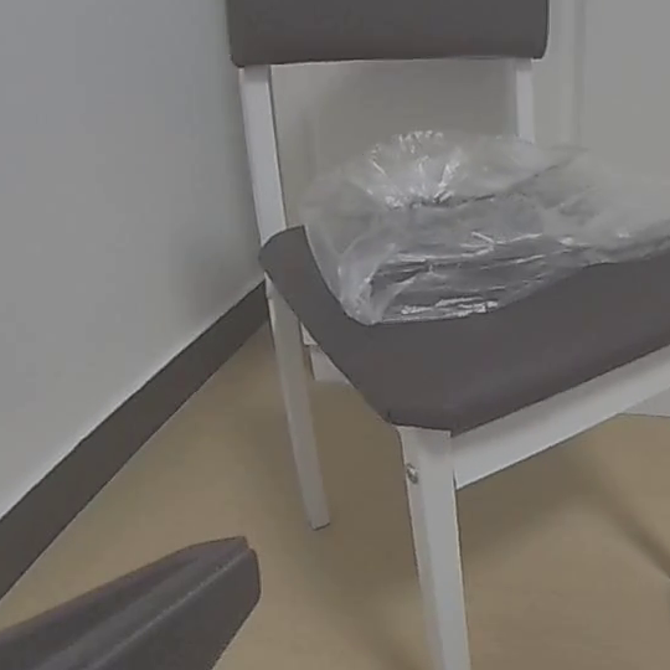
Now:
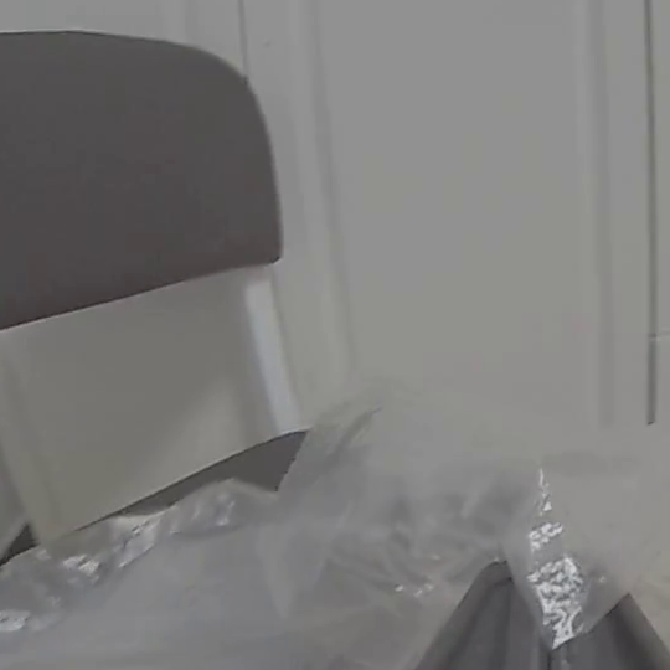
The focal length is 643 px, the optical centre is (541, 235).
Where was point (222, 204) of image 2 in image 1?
[514, 8]
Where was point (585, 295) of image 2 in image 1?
out of view
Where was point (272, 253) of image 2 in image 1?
[538, 52]
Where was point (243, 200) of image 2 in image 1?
[527, 9]
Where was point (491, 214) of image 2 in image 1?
out of view
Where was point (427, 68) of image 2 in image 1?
out of view
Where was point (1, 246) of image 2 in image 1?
[375, 4]
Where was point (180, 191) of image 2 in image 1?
out of view
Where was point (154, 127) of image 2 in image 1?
out of view
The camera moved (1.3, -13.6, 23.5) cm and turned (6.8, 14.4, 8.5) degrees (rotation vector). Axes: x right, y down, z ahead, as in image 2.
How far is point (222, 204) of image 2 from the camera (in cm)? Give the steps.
Match in image 1: (514, 8)
Lens distortion: too large to triangulate
Estimated depth ≈ 50.4 cm
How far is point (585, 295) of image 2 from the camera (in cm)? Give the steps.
Match in image 1: out of view, so can't triangulate
Estimated depth ≈ 68.8 cm
